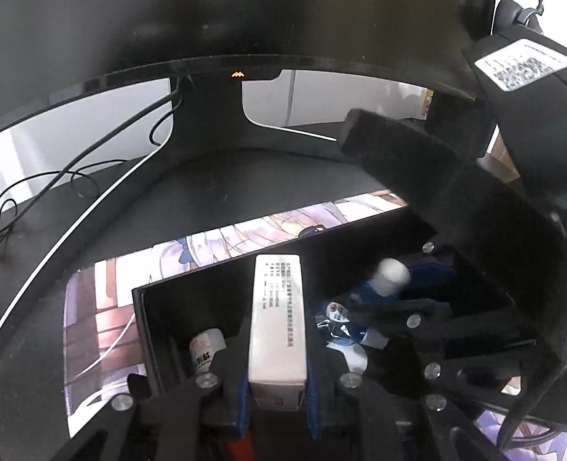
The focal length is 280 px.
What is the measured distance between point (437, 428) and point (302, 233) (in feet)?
0.686

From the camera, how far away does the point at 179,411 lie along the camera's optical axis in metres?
0.059

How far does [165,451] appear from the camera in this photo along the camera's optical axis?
1.77 inches

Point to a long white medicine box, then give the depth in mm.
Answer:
[277, 316], 95 mm

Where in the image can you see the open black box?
[145, 316]

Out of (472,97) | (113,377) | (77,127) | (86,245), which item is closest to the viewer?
(113,377)

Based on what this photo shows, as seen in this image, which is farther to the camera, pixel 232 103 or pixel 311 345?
pixel 232 103

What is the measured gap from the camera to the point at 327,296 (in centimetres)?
18.7

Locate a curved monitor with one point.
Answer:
[191, 11]

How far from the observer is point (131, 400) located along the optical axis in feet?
0.201

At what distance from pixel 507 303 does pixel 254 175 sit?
28.4 cm

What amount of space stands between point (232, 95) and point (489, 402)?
0.371m

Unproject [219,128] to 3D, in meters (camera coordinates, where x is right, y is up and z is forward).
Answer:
(-0.082, 0.134, 0.342)

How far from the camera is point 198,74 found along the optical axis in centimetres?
15.7

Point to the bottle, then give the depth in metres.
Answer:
[389,273], 0.139 metres

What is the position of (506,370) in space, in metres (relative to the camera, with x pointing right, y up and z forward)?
(0.079, -0.046, 0.065)

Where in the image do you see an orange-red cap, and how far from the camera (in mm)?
(244,455), 106 mm

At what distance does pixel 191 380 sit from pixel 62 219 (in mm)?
308

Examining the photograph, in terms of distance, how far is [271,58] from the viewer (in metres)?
0.170

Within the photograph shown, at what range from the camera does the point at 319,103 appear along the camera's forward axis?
1.505 ft

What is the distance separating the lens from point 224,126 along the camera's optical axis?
0.343 metres
